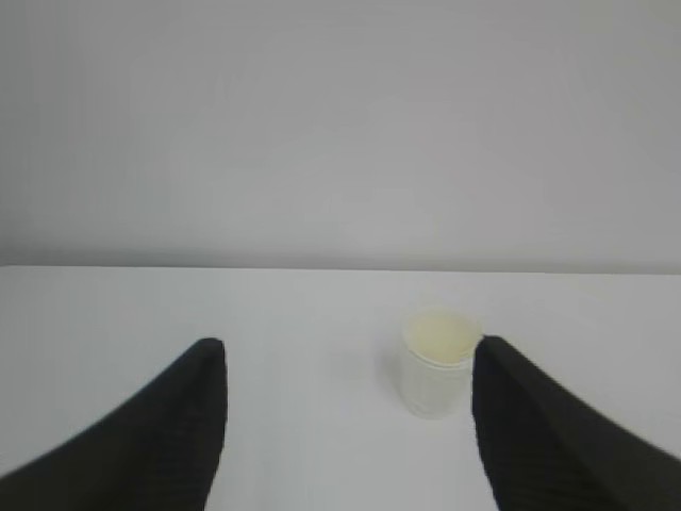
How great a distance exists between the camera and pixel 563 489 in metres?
0.08

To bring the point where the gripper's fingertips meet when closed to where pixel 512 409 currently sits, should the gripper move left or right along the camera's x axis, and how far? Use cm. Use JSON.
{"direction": "right", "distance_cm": 2.9}

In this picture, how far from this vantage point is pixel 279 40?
52.9cm

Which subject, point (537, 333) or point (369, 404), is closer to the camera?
point (369, 404)

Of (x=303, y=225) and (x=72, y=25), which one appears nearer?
(x=72, y=25)

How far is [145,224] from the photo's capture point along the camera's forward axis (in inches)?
26.37

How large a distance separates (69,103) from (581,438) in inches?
24.33

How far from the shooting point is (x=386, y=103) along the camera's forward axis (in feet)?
1.87

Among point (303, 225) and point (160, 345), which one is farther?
point (303, 225)

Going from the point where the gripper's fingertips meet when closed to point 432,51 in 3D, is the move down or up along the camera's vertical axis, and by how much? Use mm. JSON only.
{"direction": "up", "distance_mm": 221}

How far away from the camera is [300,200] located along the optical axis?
64.7cm

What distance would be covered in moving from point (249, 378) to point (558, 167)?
423 millimetres

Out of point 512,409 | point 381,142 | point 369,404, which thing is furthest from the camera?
point 381,142

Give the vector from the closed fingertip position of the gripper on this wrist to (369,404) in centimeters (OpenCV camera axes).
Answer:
(2.6, 12.8, 38.5)

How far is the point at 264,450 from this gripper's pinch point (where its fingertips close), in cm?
37.7

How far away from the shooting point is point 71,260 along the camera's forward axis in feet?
2.32

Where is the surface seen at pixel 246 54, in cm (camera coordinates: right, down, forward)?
(-9.7, -18.8, 53.8)

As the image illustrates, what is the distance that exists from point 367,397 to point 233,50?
1.222ft

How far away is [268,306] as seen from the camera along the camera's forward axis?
0.61 metres

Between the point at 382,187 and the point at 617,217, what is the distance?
11.92 inches

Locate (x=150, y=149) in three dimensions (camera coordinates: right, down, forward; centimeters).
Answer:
(-21.8, -10.2, 60.4)

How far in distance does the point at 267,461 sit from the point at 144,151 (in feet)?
1.21

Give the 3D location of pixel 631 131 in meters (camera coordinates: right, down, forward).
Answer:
(0.325, -0.119, 0.591)

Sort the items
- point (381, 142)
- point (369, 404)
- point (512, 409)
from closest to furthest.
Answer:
point (512, 409) → point (369, 404) → point (381, 142)

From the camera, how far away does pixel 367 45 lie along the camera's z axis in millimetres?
531

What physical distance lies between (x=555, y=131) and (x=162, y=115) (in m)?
0.44

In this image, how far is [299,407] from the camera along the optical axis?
0.50 metres
